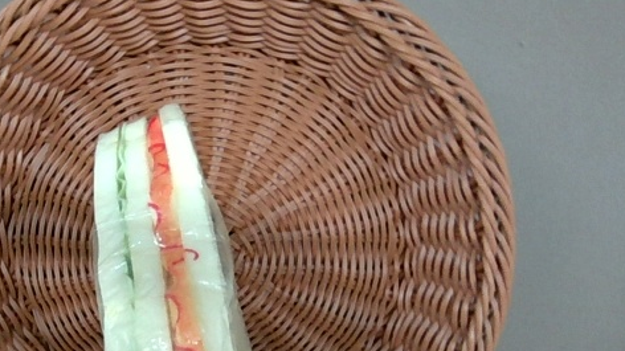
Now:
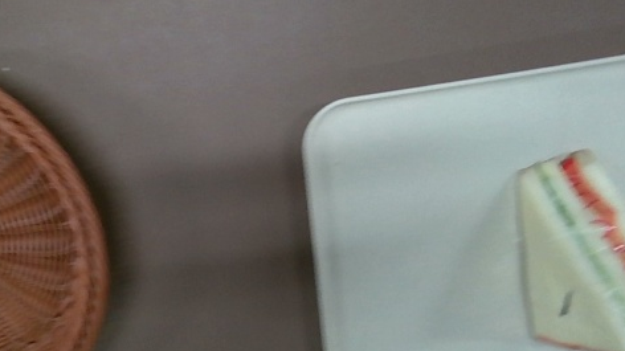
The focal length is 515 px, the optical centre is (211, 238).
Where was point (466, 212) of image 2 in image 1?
out of view
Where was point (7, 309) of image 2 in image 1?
out of view
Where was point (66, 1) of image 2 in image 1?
[532, 21]
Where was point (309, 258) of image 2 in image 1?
out of view
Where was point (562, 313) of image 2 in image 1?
out of view
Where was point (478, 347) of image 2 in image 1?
out of view
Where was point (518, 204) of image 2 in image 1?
out of view
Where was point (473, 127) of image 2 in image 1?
out of view
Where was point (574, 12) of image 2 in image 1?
out of view
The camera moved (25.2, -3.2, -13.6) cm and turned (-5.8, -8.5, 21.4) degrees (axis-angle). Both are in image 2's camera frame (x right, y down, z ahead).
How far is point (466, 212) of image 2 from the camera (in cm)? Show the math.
Match in image 1: out of view, so can't triangulate
Depth: about 39.2 cm
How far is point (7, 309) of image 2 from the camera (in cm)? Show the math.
Match in image 1: out of view, so can't triangulate
Depth: about 42.9 cm
